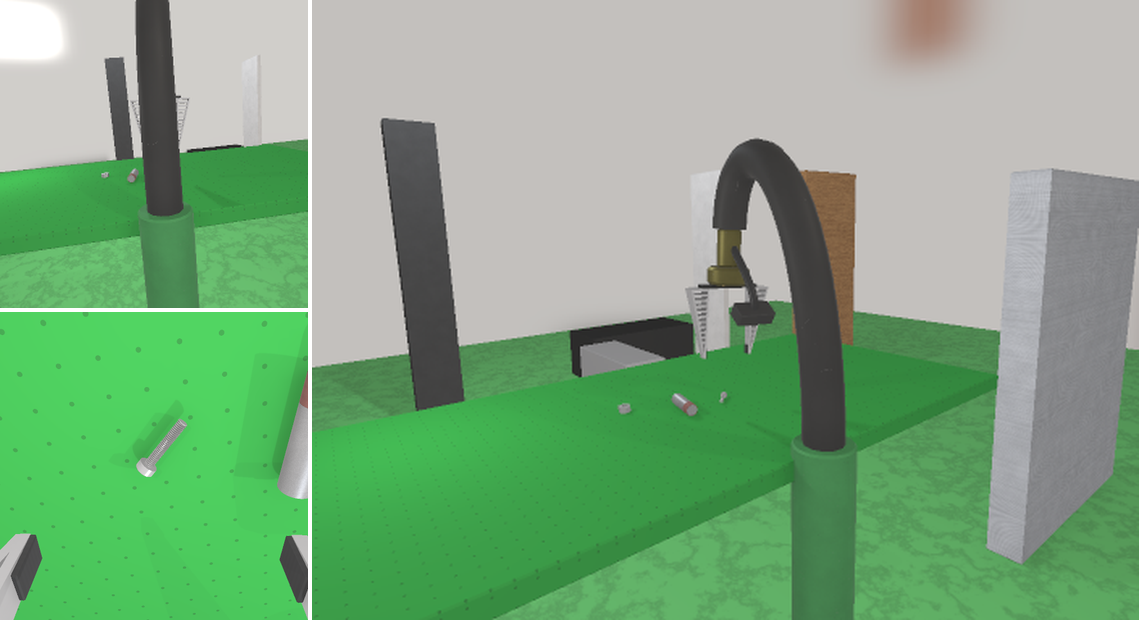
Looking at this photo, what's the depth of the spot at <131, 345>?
157 millimeters

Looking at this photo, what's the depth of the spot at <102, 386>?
168 millimeters

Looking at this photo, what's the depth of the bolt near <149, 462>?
184 millimeters

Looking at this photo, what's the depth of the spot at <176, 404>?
174 millimeters

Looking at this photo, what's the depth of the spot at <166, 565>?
245 millimeters

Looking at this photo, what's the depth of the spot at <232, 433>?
185 millimeters

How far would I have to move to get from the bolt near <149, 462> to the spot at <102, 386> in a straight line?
49 millimeters

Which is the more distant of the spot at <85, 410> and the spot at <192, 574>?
the spot at <192, 574>

